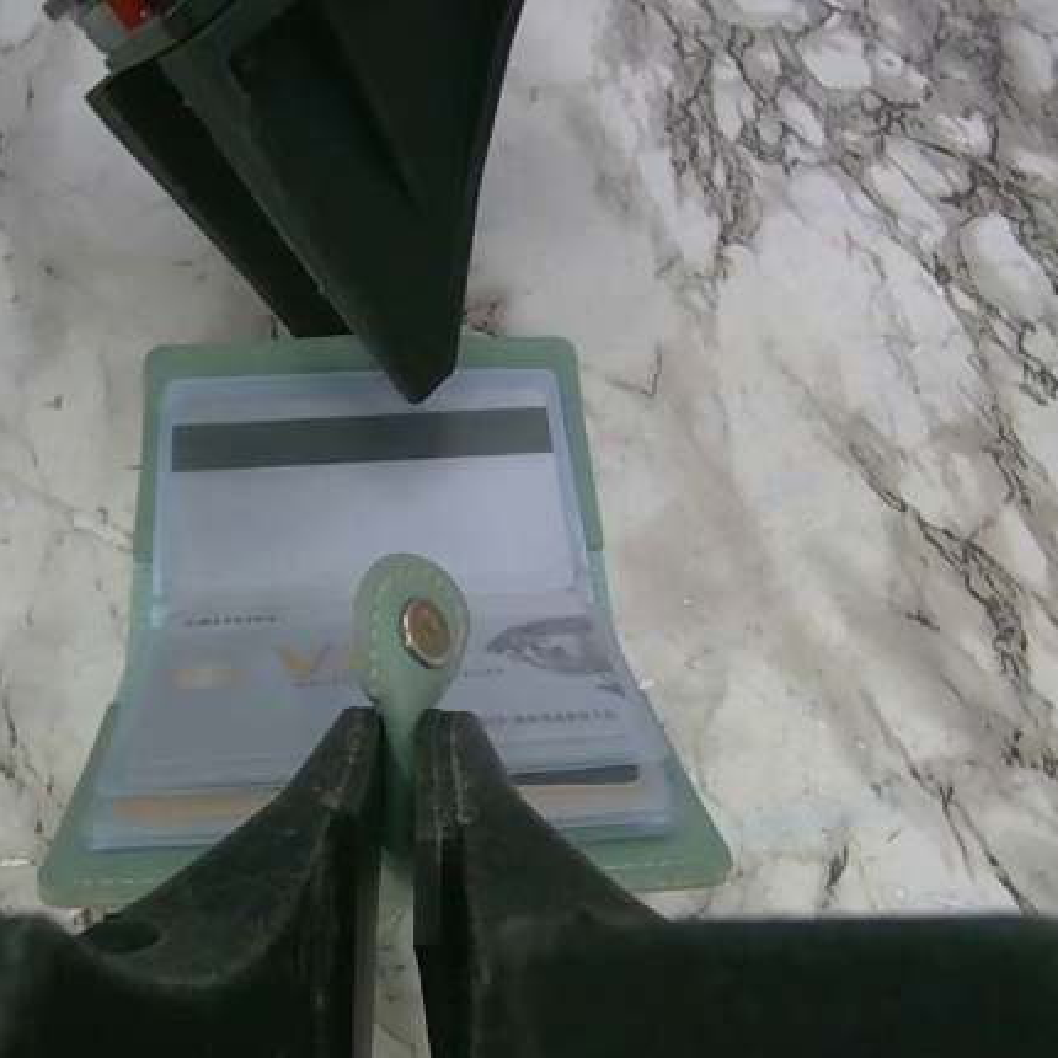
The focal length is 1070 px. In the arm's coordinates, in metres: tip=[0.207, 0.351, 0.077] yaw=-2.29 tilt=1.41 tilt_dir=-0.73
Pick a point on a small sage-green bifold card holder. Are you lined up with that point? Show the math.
Small sage-green bifold card holder: pixel (313, 478)
Where the gripper would land if lowered vertically: (406, 729)
Error right in the picture ≈ -0.019 m
Error up in the picture ≈ 0.084 m
Picture right, in the arm's axes = (cos(yaw), sin(yaw)) = (cos(-2.29), sin(-2.29)) = (-0.659, -0.752)
Picture up, in the arm's axes = (-sin(yaw), cos(yaw)) = (0.752, -0.659)
Move = error right × picture right + error up × picture up = -0.019 × (-0.659, -0.752) + 0.084 × (0.752, -0.659) = (0.076, -0.041) m
Target = tip + move = (0.207, 0.351) + (0.076, -0.041) = (0.283, 0.310) m
Distance to move = √(0.076² + (-0.041)²) = 0.086 m
Lined up (within 0.02 m)? 0.086 ≥ 0.02, so no
